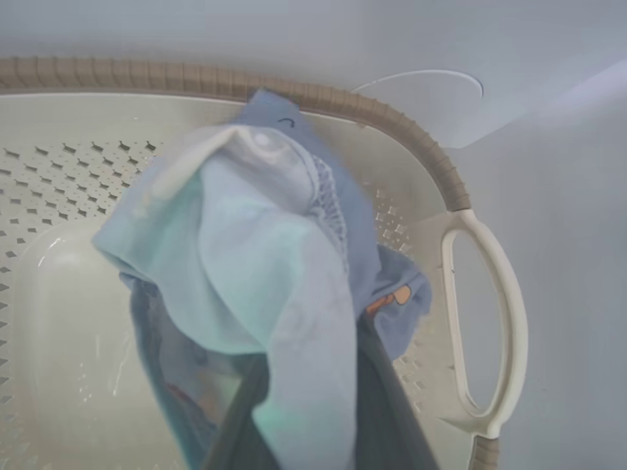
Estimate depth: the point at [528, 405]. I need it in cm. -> approximately 31.1 cm
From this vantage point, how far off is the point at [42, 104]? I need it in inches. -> approximately 5.5 in
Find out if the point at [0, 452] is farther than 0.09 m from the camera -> yes
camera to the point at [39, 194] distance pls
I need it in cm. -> approximately 19.0 cm
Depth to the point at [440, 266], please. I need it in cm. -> approximately 17.9 cm
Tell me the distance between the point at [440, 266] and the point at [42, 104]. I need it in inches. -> approximately 8.2 in
